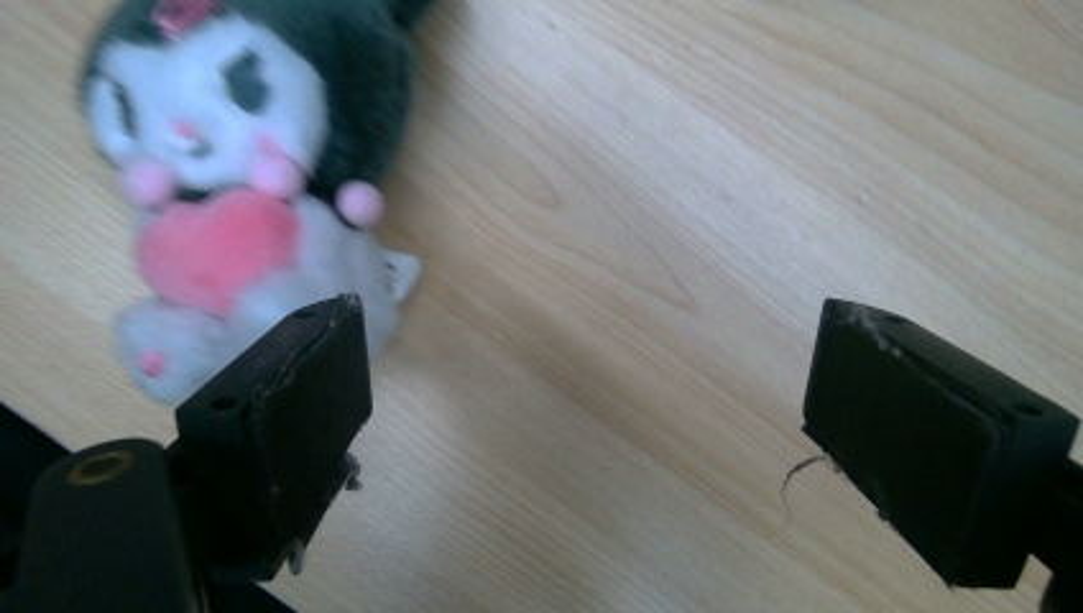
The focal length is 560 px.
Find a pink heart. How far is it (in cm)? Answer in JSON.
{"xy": [213, 246], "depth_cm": 10.7}
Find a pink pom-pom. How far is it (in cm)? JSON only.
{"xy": [358, 200], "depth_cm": 12.4}
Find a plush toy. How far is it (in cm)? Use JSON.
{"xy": [246, 93], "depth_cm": 11.0}
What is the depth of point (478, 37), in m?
0.160
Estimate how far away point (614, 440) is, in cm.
15.6
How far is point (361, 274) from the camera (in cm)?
12.7
